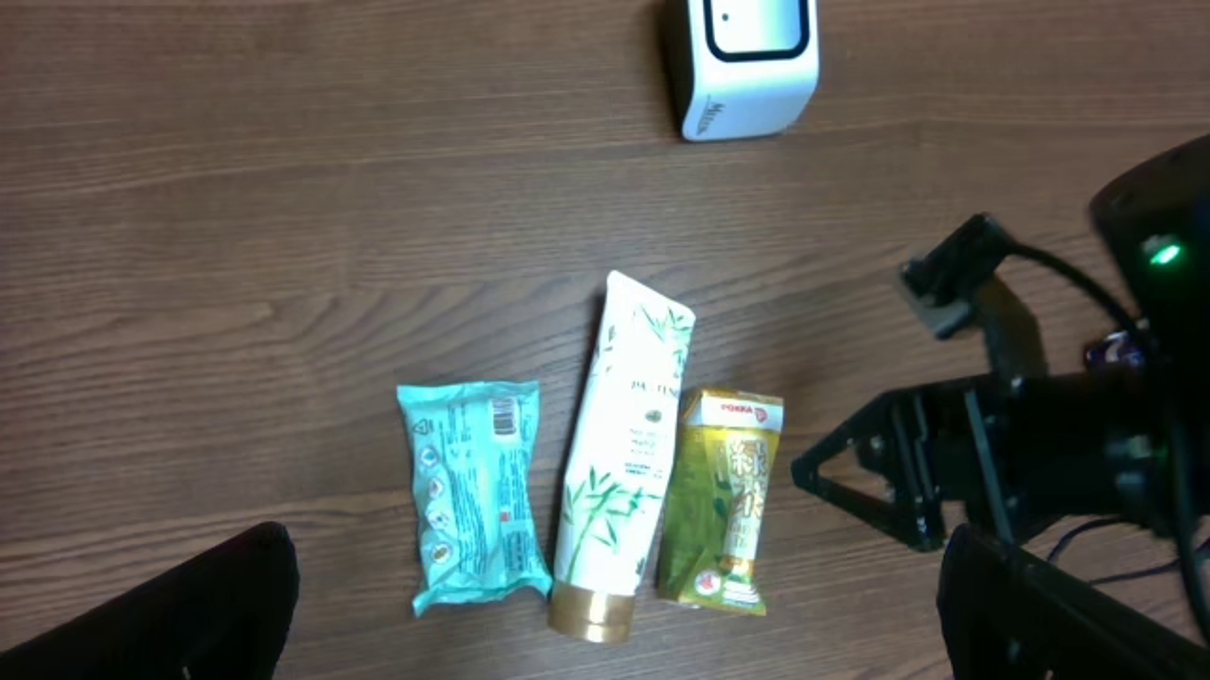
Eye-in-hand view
I need to know whether the white tube @ column 624, row 442 is too wide for fingers that open to 4.2 centimetres. Is it? Reply YES or NO.
YES
Hey, how would you shift the pale green packet @ column 473, row 422 so it ends up where the white tube @ column 624, row 442 is? Use the camera's left/right, up/down and forward/back. Report lengths in centimeters. Use signs: + is left and up and forward.
-9.0, -1.3, 0.3
